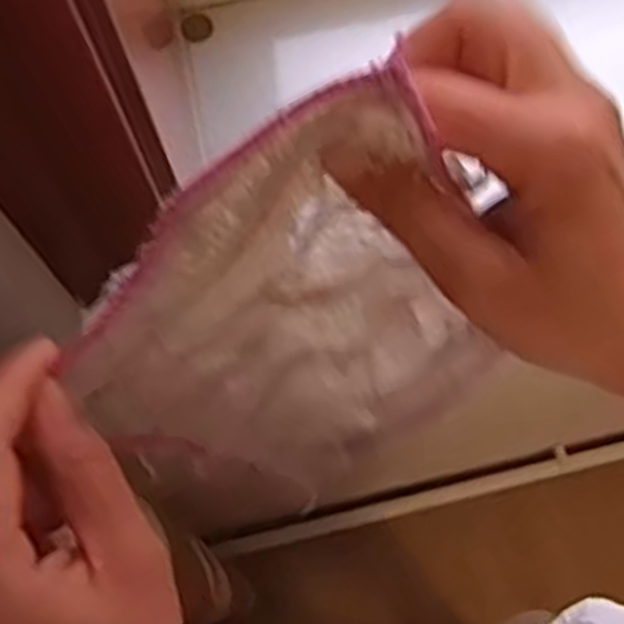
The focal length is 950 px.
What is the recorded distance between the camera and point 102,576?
284 millimetres

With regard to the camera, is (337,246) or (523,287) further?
(337,246)

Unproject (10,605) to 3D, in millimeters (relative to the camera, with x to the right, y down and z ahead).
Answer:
(-82, 80, 261)

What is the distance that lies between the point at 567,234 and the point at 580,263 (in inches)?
0.41

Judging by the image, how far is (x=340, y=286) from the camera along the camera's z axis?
0.378 metres

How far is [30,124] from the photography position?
0.337 meters

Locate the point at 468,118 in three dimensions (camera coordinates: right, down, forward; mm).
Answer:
(45, -55, 274)

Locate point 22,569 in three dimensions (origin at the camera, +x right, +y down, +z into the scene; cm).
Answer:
(-8.0, 7.2, 26.6)

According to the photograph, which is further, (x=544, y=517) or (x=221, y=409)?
(x=544, y=517)

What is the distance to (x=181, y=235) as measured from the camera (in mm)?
298

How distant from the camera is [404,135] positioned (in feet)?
0.905

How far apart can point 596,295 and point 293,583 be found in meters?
1.276

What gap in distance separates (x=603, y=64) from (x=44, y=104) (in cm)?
78.3

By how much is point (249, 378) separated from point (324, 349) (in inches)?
1.38

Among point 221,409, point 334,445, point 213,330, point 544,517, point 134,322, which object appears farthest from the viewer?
point 544,517

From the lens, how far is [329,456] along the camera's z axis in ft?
1.552

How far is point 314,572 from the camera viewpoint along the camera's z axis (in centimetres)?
149.0

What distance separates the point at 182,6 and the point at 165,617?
1.516 ft

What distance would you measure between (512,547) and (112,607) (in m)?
1.294

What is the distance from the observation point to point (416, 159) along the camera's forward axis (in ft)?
0.919

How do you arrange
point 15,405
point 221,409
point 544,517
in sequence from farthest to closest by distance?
point 544,517, point 221,409, point 15,405

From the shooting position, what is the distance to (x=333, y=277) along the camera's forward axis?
37.6cm

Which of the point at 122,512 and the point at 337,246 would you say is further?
the point at 337,246
